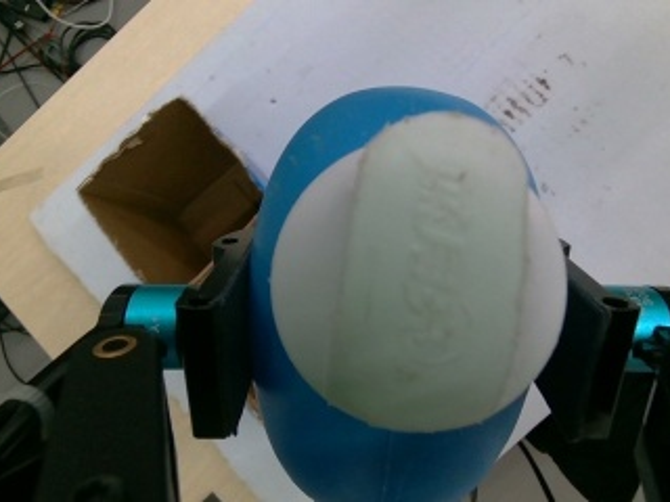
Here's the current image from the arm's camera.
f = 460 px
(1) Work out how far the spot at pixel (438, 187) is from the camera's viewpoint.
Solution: Depth: 6.0 cm.
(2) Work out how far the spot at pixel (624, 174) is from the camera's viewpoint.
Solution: Depth: 43.1 cm.
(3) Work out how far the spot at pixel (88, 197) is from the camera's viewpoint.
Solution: Depth: 31.0 cm.
